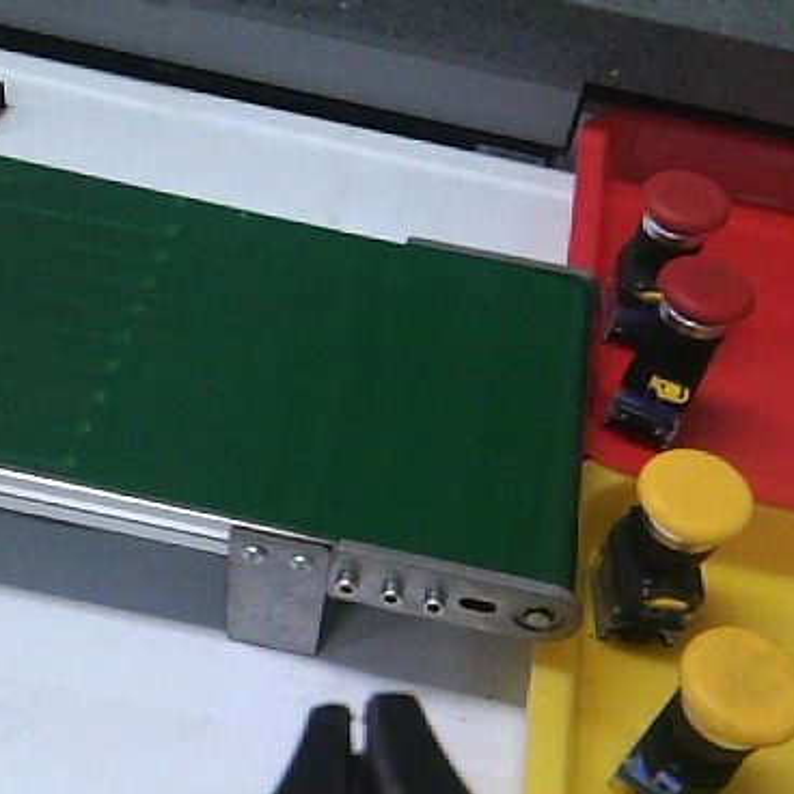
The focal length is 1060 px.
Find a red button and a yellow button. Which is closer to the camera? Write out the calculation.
Red button: at (687, 203), depth ~ 44.2 cm
Yellow button: at (743, 685), depth ~ 30.5 cm
Comparison: 30.5 < 44.2
Closer to the camera: yellow button
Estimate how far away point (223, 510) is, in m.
0.334
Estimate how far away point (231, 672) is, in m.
0.377
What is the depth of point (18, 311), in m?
0.374
